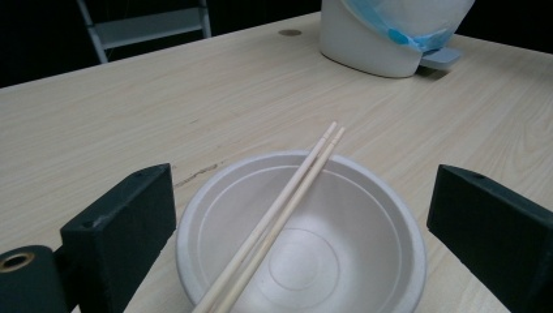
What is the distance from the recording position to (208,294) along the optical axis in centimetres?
11.9

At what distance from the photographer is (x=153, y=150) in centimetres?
28.1

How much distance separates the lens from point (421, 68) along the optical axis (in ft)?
1.467

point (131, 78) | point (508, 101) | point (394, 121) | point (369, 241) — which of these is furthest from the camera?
point (131, 78)

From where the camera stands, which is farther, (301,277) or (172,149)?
(172,149)

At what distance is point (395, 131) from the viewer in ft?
1.013

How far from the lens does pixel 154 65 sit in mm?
454

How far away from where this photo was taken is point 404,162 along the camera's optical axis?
0.876 feet

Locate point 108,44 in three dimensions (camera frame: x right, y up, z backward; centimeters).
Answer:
(-107.2, 71.6, -180.6)

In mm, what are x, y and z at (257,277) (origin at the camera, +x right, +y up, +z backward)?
(-11, -77, -179)

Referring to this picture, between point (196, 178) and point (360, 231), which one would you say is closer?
point (360, 231)

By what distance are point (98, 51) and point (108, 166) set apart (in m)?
1.905

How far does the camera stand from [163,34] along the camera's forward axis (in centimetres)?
198.8

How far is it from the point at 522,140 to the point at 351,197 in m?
0.234

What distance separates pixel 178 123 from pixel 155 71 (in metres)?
0.170

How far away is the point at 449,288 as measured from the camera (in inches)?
6.81

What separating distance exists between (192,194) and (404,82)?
0.336m

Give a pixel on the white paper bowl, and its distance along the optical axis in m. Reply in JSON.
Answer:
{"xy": [300, 236], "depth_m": 0.202}
